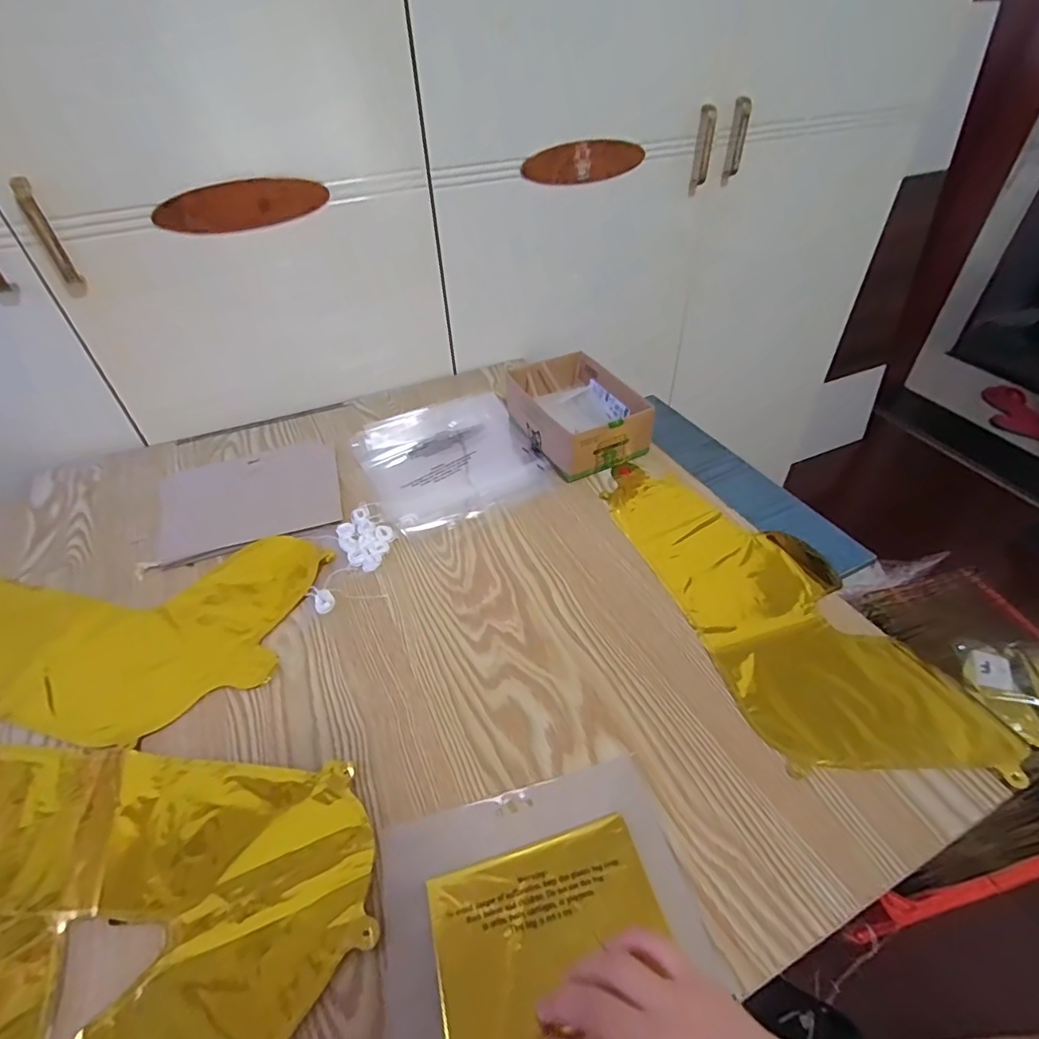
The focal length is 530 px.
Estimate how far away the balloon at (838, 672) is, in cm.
52.5
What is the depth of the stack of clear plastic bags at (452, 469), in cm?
69.4
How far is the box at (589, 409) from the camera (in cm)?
70.4
